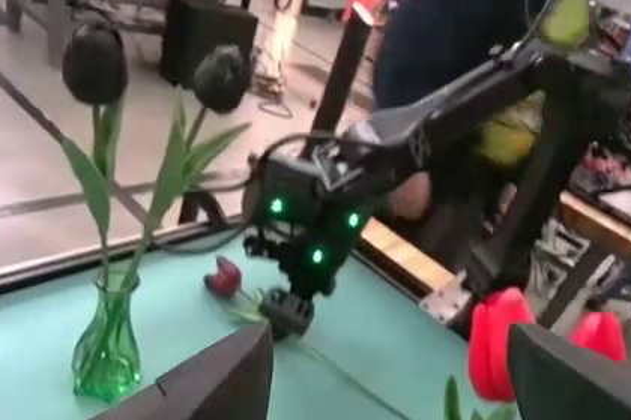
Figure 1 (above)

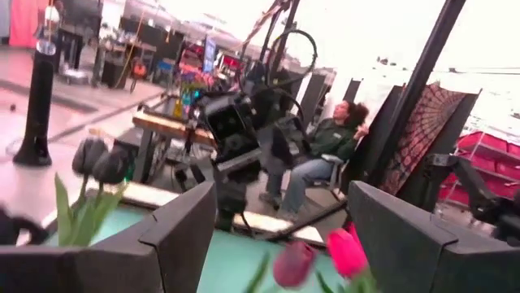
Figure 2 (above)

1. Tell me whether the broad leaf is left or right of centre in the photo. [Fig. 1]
left
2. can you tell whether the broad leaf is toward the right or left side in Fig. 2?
left
